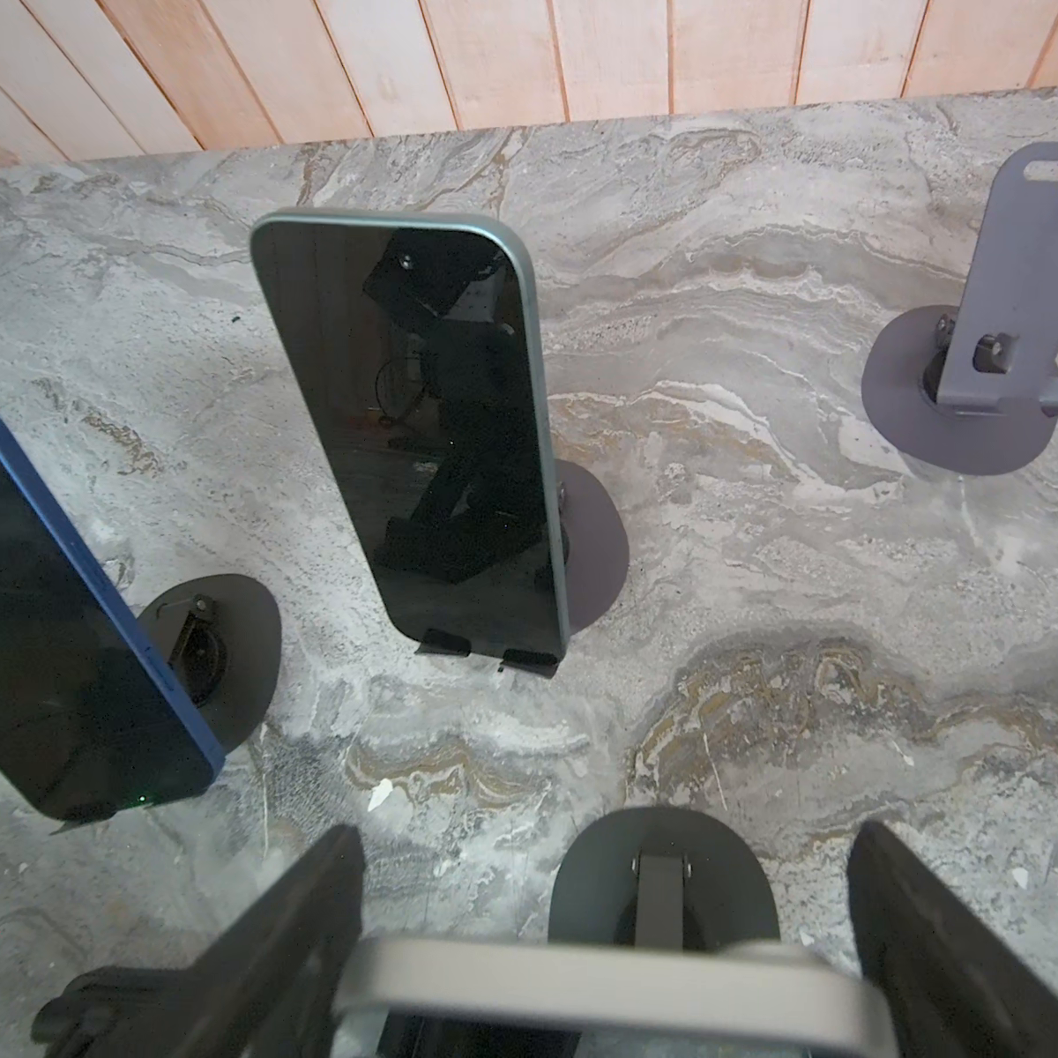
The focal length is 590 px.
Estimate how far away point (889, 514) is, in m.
0.257
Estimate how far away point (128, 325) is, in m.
0.362
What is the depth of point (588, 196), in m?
0.349
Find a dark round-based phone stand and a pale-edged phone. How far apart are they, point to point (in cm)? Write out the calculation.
Dark round-based phone stand: at (658, 869), depth ≈ 21.0 cm
Pale-edged phone: at (605, 994), depth ≈ 6.8 cm
Offset across the image ≈ 6.7 cm
Depth offset = 21.0 − 6.8 = 14.2 cm
Total distance = √(offset across the image² + depth offset²) = √(6.7² + 14.2²) = 15.7 cm
